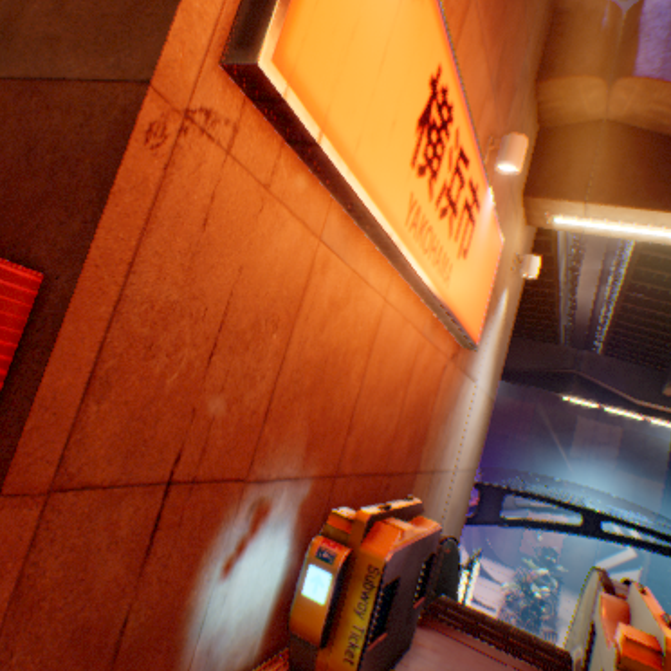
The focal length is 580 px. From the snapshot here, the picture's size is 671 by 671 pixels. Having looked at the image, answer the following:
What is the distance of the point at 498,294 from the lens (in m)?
10.7

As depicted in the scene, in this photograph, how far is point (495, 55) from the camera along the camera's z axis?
258 inches

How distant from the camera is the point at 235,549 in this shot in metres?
3.46

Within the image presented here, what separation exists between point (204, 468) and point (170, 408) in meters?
0.52

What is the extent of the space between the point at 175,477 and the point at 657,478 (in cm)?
4933

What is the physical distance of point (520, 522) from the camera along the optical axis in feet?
64.3

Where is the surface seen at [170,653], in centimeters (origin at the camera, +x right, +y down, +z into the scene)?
(-87, 162, 306)

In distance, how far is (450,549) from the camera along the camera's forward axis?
797 cm

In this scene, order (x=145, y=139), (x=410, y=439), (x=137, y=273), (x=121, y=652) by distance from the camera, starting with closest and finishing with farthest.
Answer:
(x=145, y=139) → (x=137, y=273) → (x=121, y=652) → (x=410, y=439)

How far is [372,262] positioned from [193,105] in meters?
2.45

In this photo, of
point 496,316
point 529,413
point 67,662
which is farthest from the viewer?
point 529,413

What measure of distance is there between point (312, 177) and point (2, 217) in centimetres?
171

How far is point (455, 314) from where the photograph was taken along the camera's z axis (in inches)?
263

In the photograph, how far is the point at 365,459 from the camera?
5.44m

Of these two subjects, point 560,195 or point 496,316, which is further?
point 496,316

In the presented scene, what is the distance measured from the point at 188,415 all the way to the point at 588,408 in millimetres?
49117

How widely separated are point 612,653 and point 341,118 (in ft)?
10.9

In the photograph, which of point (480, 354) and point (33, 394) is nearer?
point (33, 394)

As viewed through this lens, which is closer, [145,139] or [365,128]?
[145,139]

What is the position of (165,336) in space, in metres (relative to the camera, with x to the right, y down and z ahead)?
(-0.73, 0.00, 2.38)

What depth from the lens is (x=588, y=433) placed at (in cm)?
4718

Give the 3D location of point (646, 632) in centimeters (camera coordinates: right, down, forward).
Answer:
(188, 180, 406)

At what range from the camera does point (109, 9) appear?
2.11 metres
